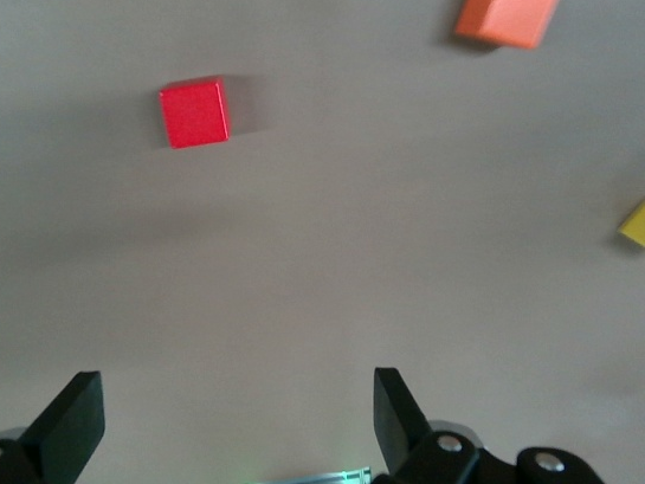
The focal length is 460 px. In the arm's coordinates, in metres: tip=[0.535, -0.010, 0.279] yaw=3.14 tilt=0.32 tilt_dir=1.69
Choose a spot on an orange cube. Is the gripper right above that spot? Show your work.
Orange cube: pixel (508, 6)
Going straight down, the gripper lands at: (244, 149)
Gap right in the image: about 0.208 m
Gap up in the image: about 0.119 m
Image right, in the arm's axes = (cos(yaw), sin(yaw)) = (cos(3.14), sin(3.14)) = (-1.000, 0.002)
Image up, in the arm's axes = (-sin(yaw), cos(yaw)) = (-0.002, -1.000)
Move = gap right * image right + gap up * image up = 0.208 * (-1.000, 0.002) + 0.119 * (-0.002, -1.000) = (-0.208, -0.119) m
Target = tip + move = (0.535, -0.010) + (-0.208, -0.119) = (0.327, -0.129) m
Length of the move = sqrt((-0.208)^2 + (-0.119)^2) = 0.240 m
Lined up (within 0.02 m)? 0.240 >= 0.02, so no
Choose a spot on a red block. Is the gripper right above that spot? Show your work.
Red block: pixel (195, 113)
Going straight down, the gripper lands at: (244, 149)
Gap right in the image: about -0.038 m
Gap up in the image: about 0.045 m
Image right, in the arm's axes = (cos(yaw), sin(yaw)) = (cos(3.14), sin(3.14)) = (-1.000, 0.002)
Image up, in the arm's axes = (-sin(yaw), cos(yaw)) = (-0.002, -1.000)
Move = gap right * image right + gap up * image up = -0.038 * (-1.000, 0.002) + 0.045 * (-0.002, -1.000) = (0.038, -0.045) m
Target = tip + move = (0.535, -0.010) + (0.038, -0.045) = (0.573, -0.055) m
Length of the move = sqrt(0.038^2 + (-0.045)^2) = 0.059 m
Lined up (within 0.02 m)? 0.059 >= 0.02, so no
